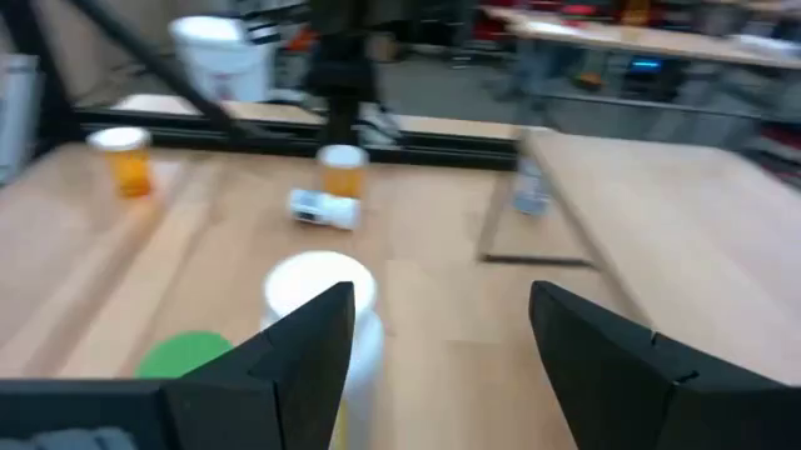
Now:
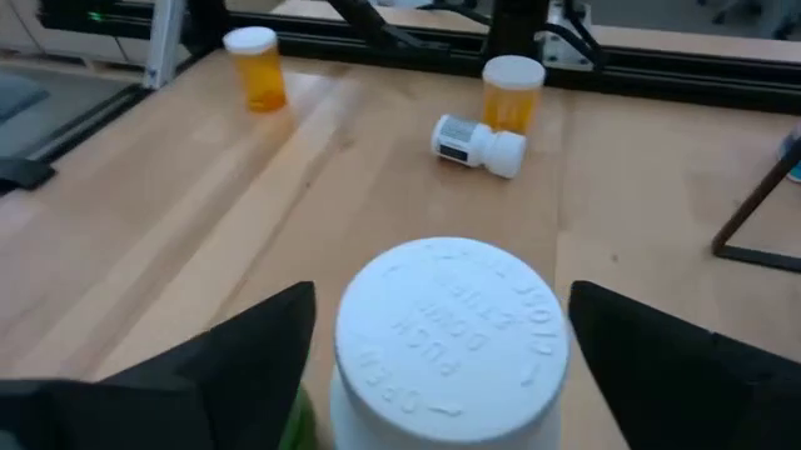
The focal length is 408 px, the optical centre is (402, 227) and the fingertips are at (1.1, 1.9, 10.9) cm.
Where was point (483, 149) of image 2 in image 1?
[328, 211]
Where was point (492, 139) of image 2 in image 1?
[333, 203]
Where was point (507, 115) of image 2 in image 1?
[341, 186]
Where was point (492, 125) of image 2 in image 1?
[331, 194]
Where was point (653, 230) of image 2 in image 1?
[446, 251]
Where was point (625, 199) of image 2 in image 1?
[428, 234]
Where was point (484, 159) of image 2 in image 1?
[330, 218]
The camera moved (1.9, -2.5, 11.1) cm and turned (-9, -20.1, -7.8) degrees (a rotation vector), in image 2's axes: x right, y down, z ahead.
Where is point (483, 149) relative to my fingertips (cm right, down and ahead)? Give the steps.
In image 1: (328, 211)
Lens distortion: small
Corrected for the turn = (328, 211) rotated by (9, 20.1, 7.8) degrees = (480, 145)
Disparity in y = 145 − 149 = -4 px, too small to triangulate
Depth ≈ 30.7 cm
Right of the camera = (x − centre x) × depth ÷ focal length = (483 − 402) × 30.7 ÷ 408 = 6.1 cm
Down from the camera = (y − centre y) × depth ÷ focal length = (149 − 227) × 30.7 ÷ 408 = -5.9 cm
Offset = (right, down, depth) − fingertips = (6.1, -5.9, 30.7) − (1.1, 1.9, 10.9) = (5.0, -7.8, 19.8) cm
If I closed now, would that point be between the fingertips? no
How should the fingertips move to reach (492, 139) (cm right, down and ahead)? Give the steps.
In image 1: (333, 203)
Lens distortion: small
Corrected for the turn = (333, 203) rotated by (9, 20.1, 7.8) degrees = (486, 137)
Disparity in x = 486 − 492 = -6 px, too small to triangulate
Depth ≈ 30.5 cm
Right of the camera = (x − centre x) × depth ÷ focal length = (492 − 402) × 30.5 ÷ 408 = 6.7 cm
Down from the camera = (y − centre y) × depth ÷ focal length = (139 − 227) × 30.5 ÷ 408 = -6.6 cm
Offset = (right, down, depth) − fingertips = (6.7, -6.6, 30.5) − (1.1, 1.9, 10.9) = (5.6, -8.5, 19.6) cm
If I closed now, would that point be between the fingertips? no
